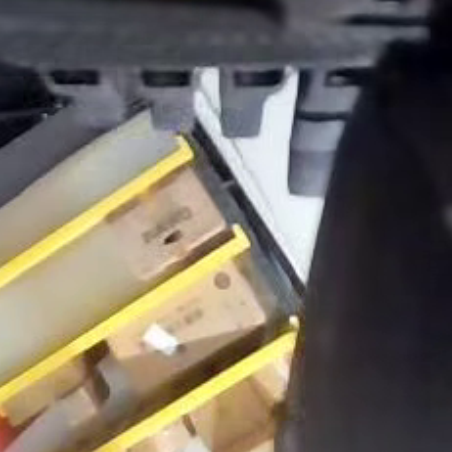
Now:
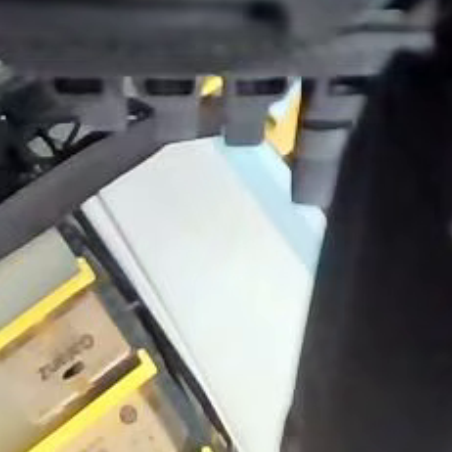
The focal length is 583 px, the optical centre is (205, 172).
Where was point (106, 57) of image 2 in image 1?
on the gripper
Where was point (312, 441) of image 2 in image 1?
on the gripper
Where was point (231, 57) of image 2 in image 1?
on the gripper
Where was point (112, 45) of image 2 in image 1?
on the gripper
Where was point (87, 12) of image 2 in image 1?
on the gripper
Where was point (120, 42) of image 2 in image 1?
on the gripper
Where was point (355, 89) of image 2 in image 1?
on the gripper
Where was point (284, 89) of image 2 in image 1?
on the gripper
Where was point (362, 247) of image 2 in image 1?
on the gripper
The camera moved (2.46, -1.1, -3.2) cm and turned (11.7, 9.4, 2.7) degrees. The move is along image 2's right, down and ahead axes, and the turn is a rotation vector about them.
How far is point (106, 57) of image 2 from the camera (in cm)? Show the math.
In image 1: it moves with the camera, so can't triangulate
Depth by eye ≈ 7.2 cm
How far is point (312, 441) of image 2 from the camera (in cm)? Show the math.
In image 1: it moves with the camera, so can't triangulate
Depth by eye ≈ 6.5 cm
